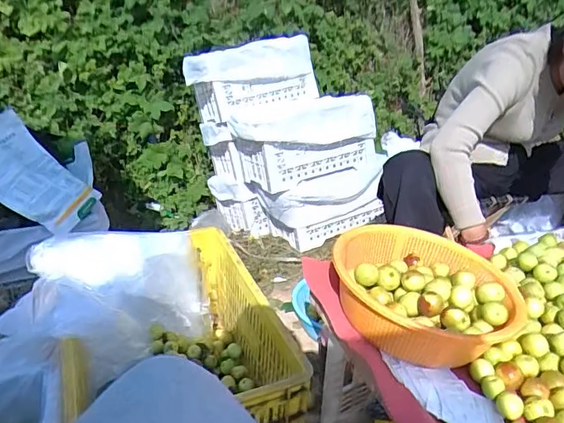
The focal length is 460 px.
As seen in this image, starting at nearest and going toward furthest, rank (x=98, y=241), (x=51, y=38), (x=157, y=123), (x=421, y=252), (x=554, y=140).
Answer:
(x=421, y=252), (x=98, y=241), (x=554, y=140), (x=51, y=38), (x=157, y=123)

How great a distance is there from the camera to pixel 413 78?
2546 millimetres

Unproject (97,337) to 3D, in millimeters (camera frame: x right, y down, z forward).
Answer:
(-335, 230, 834)

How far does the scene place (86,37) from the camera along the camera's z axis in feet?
5.464

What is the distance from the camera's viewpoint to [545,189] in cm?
135.9

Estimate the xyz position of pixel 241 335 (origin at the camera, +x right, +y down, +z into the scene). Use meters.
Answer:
(-0.091, 0.279, 1.031)

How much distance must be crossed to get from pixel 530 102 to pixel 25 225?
138.9 centimetres

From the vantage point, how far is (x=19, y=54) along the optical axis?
156.7 centimetres

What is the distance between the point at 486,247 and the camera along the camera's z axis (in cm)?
87.6

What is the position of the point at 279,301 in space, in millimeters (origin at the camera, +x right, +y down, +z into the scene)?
(-9, 262, 1341)

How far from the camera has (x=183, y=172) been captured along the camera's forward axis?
199.2cm

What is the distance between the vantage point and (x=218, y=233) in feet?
3.550

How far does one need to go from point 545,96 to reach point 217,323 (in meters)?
1.007

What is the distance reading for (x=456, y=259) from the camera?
745 millimetres

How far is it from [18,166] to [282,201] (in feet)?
2.578

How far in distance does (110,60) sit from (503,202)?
1409mm

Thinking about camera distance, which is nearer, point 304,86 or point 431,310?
point 431,310

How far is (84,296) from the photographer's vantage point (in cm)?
84.5

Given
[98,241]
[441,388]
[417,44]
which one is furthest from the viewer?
[417,44]

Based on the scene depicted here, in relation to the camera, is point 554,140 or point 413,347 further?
point 554,140

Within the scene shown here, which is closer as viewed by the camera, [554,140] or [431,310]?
[431,310]

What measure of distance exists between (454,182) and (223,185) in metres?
1.021

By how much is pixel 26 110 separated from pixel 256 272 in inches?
38.67
